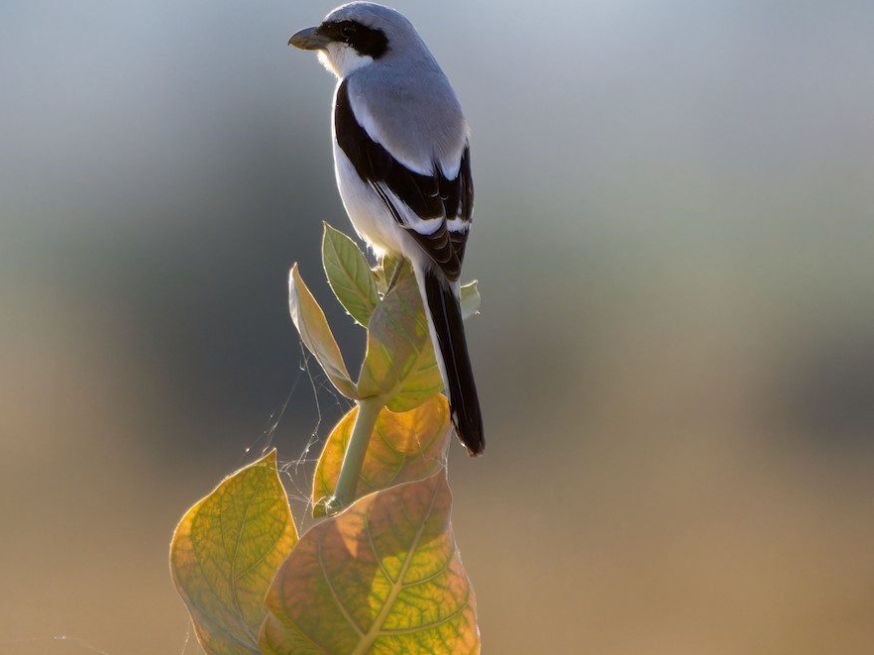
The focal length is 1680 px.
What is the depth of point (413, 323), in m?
0.837
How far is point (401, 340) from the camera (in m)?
0.830
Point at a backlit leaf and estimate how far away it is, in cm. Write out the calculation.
Position in the image: (394, 341)
Opposite edges: (382, 400), (410, 272)
Size in pixels = sqrt((410 - 382)^2 + (400 - 272)^2) = 131 px
Actual size: about 6.5 cm
Depth = focal length * actual size / size in pixels = 1680 * 6.5 / 131 = 83.4 cm
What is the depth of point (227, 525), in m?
0.812
